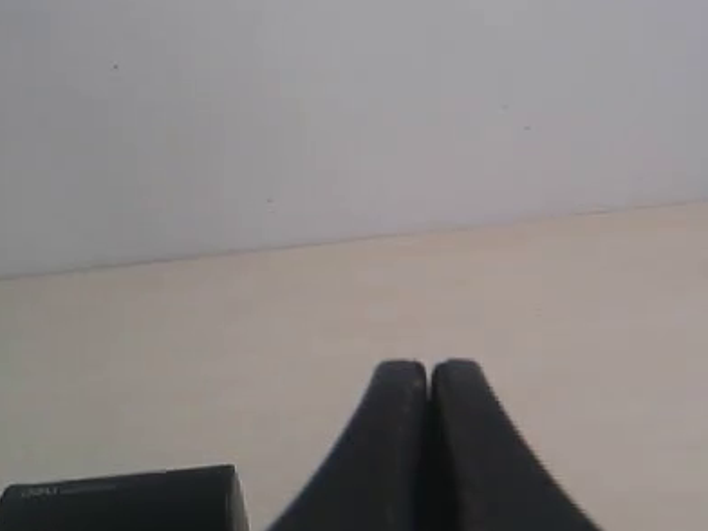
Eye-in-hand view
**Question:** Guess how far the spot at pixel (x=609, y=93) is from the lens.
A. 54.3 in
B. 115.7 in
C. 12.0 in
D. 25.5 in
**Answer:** D

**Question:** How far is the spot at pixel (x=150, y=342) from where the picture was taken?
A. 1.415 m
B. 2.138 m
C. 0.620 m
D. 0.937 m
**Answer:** C

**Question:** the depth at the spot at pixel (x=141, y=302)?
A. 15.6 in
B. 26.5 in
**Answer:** B

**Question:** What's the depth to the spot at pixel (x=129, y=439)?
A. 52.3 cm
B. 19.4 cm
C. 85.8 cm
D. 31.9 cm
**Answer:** A

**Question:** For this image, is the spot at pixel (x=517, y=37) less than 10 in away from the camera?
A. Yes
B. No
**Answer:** B

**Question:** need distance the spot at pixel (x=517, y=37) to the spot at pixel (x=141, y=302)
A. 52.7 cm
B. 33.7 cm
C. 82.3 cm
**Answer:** B

